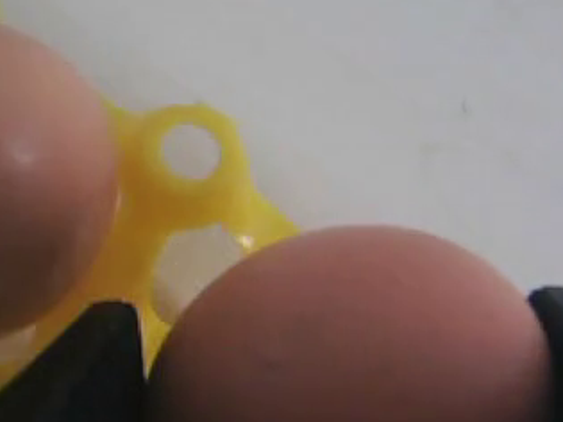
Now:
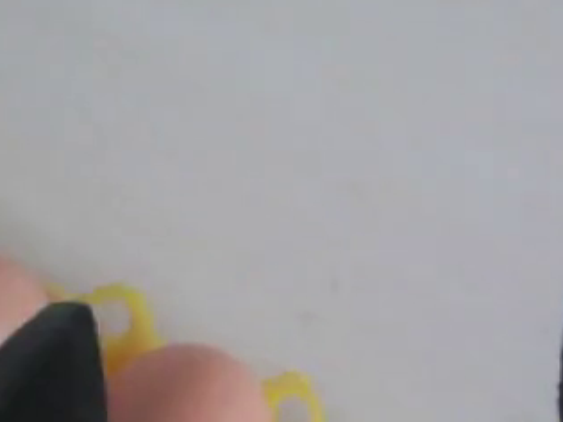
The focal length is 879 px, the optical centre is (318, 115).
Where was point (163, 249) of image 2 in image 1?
[249, 67]
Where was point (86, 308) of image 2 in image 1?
on the gripper
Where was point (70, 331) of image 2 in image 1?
on the gripper
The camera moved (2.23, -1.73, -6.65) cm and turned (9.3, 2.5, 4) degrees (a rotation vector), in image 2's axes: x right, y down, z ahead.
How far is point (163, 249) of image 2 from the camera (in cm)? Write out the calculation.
Match in image 1: (249, 67)
Lens distortion: small
With the camera's turn undone = (249, 67) rotated by (-9.3, -2.5, -4) degrees = (212, 216)
Disparity in x = 212 - 163 = 49 px
Pixels from centre = 212 - 318 = -106 px
Depth = (focal length · move right - pixels from centre · move ahead) / disparity = (879 · 2.23 - (-106) · (-6.65)) / 49 = (1960.17 - 704.9) / 49 = 1255.27 / 49 = 25.6 cm
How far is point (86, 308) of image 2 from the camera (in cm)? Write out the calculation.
Match in image 1: it moves with the camera, so can't triangulate
Depth ≈ 11.4 cm
